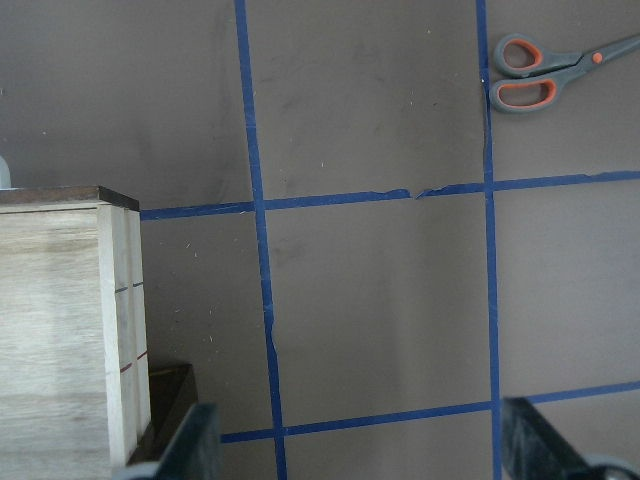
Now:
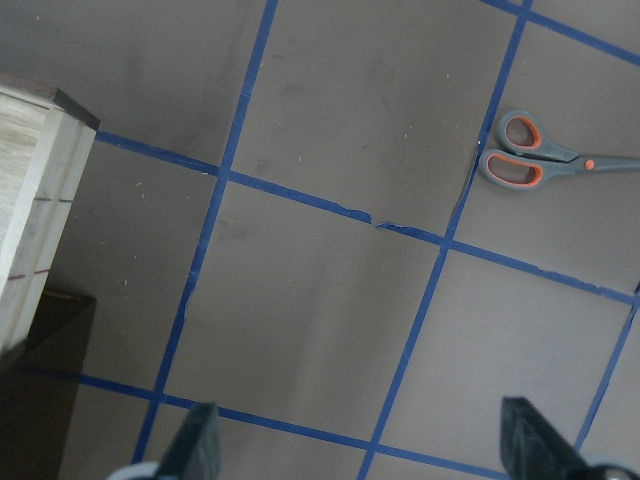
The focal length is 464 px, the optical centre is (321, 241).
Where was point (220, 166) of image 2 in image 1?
[253, 200]
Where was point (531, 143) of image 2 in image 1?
[533, 61]
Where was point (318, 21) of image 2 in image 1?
[290, 32]
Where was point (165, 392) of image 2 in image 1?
[284, 425]
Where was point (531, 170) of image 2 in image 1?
[543, 86]
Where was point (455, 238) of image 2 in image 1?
[495, 179]
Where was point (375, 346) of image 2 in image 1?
[460, 309]
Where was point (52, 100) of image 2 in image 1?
[98, 198]
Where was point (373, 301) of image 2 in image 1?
[442, 268]
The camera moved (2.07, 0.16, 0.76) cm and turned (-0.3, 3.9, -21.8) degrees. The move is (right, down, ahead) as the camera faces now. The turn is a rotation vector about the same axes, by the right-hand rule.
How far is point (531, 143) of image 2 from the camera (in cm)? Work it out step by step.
In image 1: (533, 61)
Lens distortion: small
Corrected for the turn = (533, 61) rotated by (0.3, -3.9, 21.8) degrees = (547, 147)
Parallax in x = 547 - 531 = 16 px
Pixels from centre = 547 - 321 = 226 px
Depth = (focal length * move right - pixels from centre * move ahead) / parallax = (464 * 2.07 - 226 * 0.76) / 16 = (960.48 - 171.76) / 16 = 788.72 / 16 = 49.3 cm
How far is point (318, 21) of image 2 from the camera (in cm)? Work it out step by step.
In image 1: (290, 32)
Lens distortion: small
Corrected for the turn = (290, 32) rotated by (0.3, -3.9, 21.8) degrees = (340, 26)
Parallax in x = 340 - 318 = 22 px
Pixels from centre = 340 - 321 = 19 px
Depth = (focal length * move right - pixels from centre * move ahead) / parallax = (464 * 2.07 - 19 * 0.76) / 22 = (960.48 - 14.44) / 22 = 946.04 / 22 = 43.0 cm
